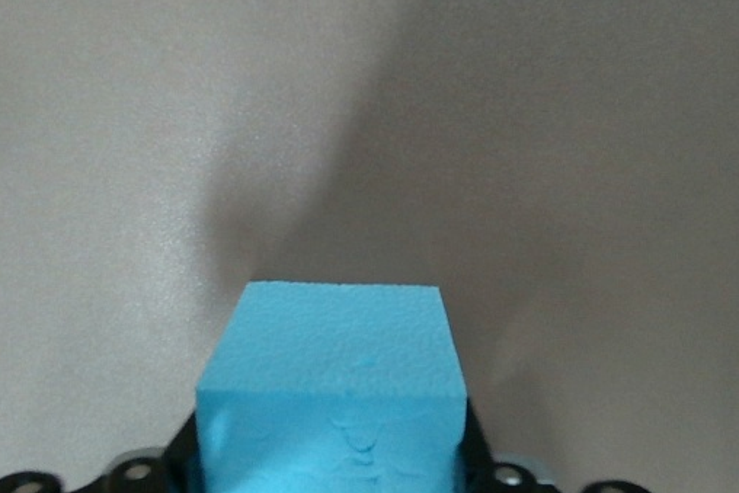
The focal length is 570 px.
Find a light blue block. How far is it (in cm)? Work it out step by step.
Position in the image: (330, 389)
Opposite edges: (198, 424), (463, 424)
Apparent size = 463 - 198 = 265 px
Actual size: about 5.8 cm
Depth = focal length * actual size / apparent size = 570 * 5.8 / 265 = 12.5 cm
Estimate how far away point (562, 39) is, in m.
0.155
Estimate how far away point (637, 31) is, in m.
0.155
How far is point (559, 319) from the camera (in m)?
0.179
